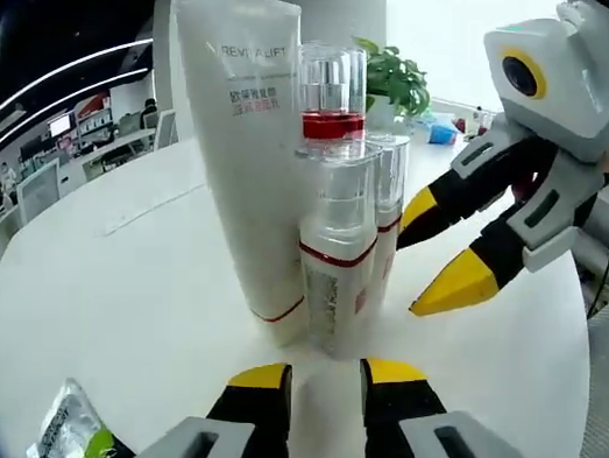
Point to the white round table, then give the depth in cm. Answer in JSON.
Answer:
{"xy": [122, 283], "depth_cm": 20.4}

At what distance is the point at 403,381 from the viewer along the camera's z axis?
0.230 feet

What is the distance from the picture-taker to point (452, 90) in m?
1.681

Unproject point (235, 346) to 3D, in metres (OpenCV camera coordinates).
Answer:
(-0.048, 0.079, 0.150)

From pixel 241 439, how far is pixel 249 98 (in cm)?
10.5

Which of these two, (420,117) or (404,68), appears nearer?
(404,68)

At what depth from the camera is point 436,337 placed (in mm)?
144

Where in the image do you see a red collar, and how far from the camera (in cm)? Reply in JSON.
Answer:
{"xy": [331, 127], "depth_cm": 11.1}

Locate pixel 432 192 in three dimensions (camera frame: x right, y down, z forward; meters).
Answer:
(0.081, -0.024, 0.141)

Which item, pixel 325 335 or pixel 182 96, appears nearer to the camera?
pixel 325 335

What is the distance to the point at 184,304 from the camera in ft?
0.598

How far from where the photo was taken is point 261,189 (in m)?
0.093

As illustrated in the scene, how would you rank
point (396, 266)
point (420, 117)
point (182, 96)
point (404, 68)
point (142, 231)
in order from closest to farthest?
point (396, 266)
point (142, 231)
point (404, 68)
point (420, 117)
point (182, 96)

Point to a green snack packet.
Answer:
(71, 443)

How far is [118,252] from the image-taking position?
9.88 inches

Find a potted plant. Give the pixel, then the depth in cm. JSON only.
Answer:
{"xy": [395, 72], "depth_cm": 68.2}

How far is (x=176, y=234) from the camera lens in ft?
0.899

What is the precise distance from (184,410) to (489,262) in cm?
18.8

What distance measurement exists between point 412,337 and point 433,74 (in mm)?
2433

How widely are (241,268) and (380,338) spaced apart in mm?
104

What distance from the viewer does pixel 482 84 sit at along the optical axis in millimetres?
1460

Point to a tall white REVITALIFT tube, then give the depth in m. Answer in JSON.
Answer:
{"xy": [248, 153], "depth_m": 0.084}
